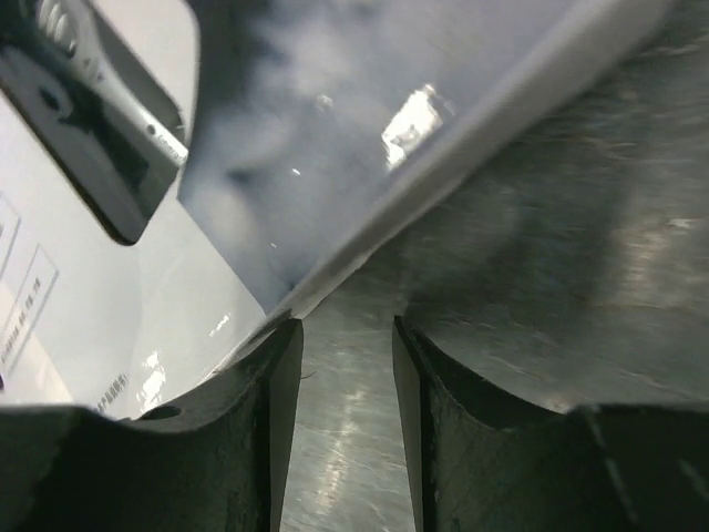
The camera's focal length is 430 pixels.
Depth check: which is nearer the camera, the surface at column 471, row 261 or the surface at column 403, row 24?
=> surface at column 403, row 24
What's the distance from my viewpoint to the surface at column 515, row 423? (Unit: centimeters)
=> 6.3
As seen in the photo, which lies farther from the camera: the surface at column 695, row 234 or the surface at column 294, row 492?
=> surface at column 294, row 492
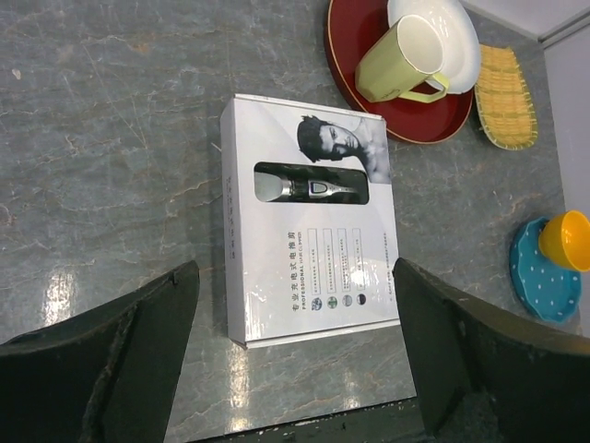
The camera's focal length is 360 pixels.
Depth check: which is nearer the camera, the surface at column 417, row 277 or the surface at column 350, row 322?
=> surface at column 417, row 277
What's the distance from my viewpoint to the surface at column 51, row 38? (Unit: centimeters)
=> 37.6
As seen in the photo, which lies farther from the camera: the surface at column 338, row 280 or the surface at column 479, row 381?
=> surface at column 338, row 280
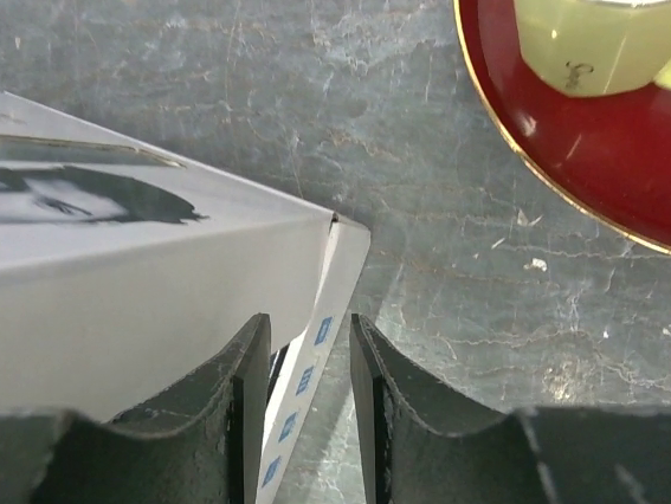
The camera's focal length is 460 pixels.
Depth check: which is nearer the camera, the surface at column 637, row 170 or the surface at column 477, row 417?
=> surface at column 477, row 417
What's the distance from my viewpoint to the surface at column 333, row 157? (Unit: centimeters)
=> 28.8
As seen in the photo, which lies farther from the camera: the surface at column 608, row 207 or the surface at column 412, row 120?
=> surface at column 412, row 120
